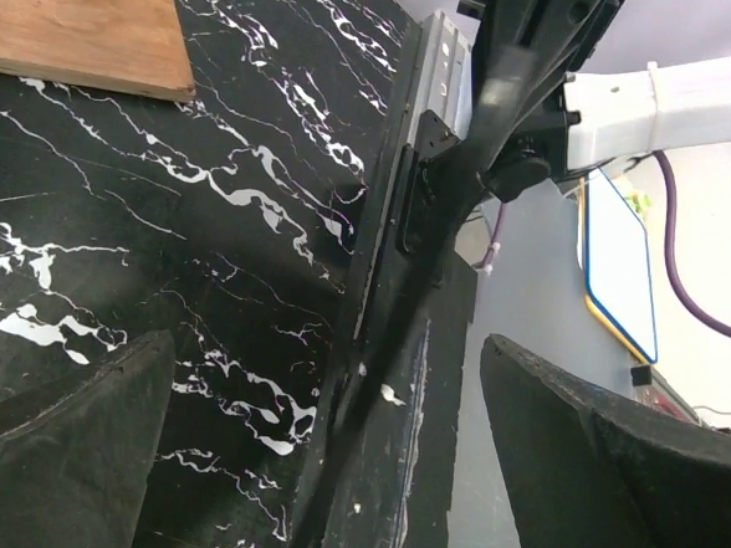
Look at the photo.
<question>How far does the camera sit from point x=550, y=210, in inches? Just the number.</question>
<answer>30.4</answer>
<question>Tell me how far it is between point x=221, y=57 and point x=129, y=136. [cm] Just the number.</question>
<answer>11.6</answer>
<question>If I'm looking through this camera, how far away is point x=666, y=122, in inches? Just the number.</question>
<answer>16.6</answer>
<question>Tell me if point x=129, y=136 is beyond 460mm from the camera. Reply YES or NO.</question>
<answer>NO</answer>
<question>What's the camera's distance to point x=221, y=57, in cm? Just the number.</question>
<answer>40.0</answer>
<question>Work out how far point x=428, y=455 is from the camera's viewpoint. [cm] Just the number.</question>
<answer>42.7</answer>
